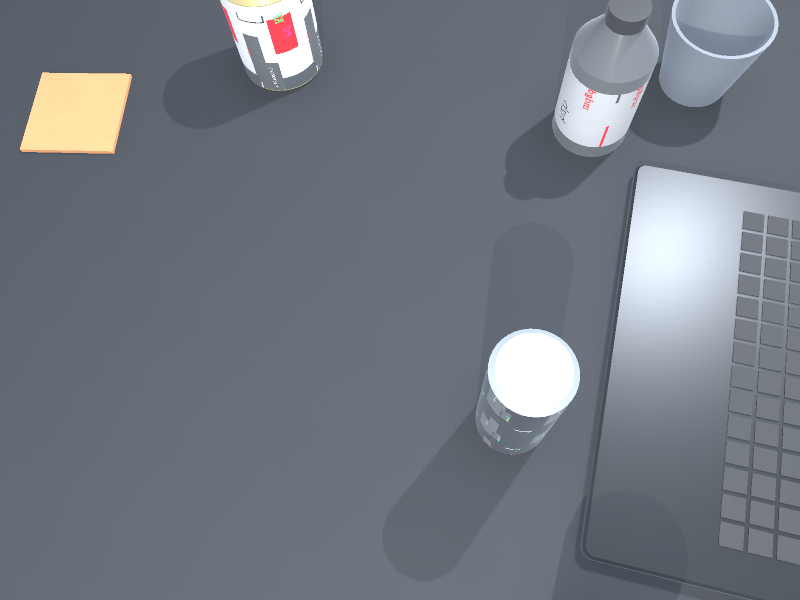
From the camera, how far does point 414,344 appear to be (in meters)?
0.554

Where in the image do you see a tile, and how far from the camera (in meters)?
[77, 113], 0.646 meters

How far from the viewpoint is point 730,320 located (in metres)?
0.537

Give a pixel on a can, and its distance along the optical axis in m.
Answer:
(525, 389), 0.400 m

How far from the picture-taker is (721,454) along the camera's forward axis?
501 mm

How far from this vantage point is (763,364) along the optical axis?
523mm

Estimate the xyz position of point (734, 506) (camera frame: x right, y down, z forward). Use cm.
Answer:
(23.1, 14.3, 48.7)

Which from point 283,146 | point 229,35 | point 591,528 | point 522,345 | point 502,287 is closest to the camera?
point 522,345

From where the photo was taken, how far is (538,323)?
0.556m

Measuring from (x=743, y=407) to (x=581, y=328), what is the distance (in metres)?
0.127

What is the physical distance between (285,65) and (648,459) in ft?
1.434

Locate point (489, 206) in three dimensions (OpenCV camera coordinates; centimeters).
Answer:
(7.6, -7.9, 59.6)

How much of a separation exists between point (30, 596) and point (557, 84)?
0.589 meters

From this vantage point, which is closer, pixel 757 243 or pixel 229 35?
pixel 757 243

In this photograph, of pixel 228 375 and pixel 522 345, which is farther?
pixel 228 375

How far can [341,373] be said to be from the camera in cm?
54.7

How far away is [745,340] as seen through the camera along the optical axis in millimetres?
531

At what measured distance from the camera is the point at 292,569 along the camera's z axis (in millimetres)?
496

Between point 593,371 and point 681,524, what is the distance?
4.82 inches
